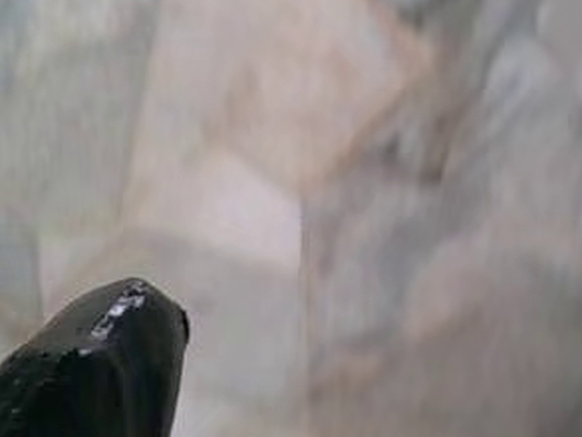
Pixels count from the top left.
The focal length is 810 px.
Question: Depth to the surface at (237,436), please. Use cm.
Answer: 66 cm

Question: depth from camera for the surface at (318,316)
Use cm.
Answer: 69 cm

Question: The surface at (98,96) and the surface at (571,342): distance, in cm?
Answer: 49 cm

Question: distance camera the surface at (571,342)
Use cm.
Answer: 65 cm

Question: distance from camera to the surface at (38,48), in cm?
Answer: 82 cm

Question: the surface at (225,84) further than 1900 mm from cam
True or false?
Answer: False

